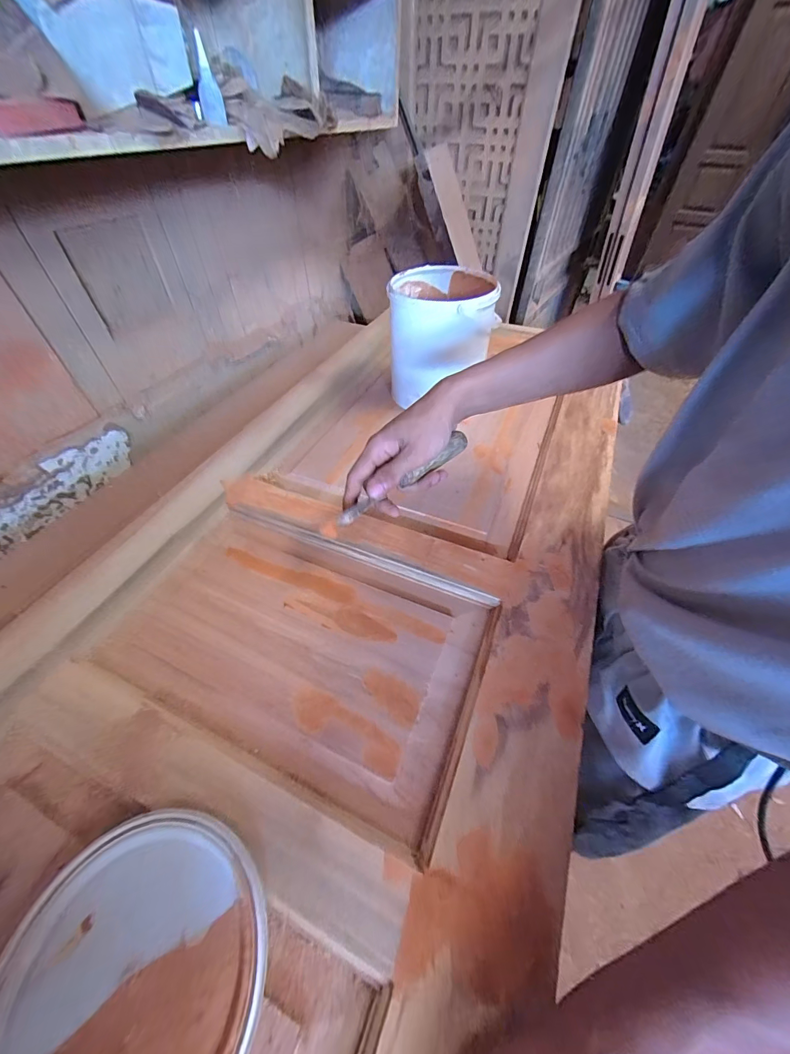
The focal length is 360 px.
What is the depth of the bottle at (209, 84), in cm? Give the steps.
Edge pixels: (194, 29), (217, 127)
True size ≈ 15.9 cm
Size in pixels = √((217 − 194)² + (127 − 29)²) = 101 px
Distance = focal length × true size / size in pixels = 360 × 15.9 / 101 = 56.7 cm
